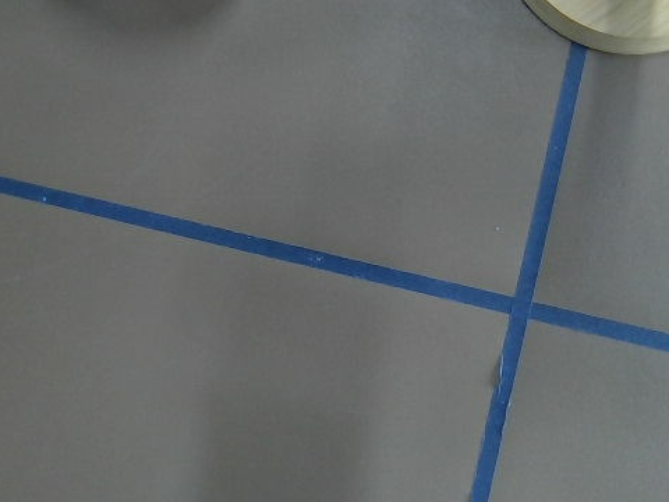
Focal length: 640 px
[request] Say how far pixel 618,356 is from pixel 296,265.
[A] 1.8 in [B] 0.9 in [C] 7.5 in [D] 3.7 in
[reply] C
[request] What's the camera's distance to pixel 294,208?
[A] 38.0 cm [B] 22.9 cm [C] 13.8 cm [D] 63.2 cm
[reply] A
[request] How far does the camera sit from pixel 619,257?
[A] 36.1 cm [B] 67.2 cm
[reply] A
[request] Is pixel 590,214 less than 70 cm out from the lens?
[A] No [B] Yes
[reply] B
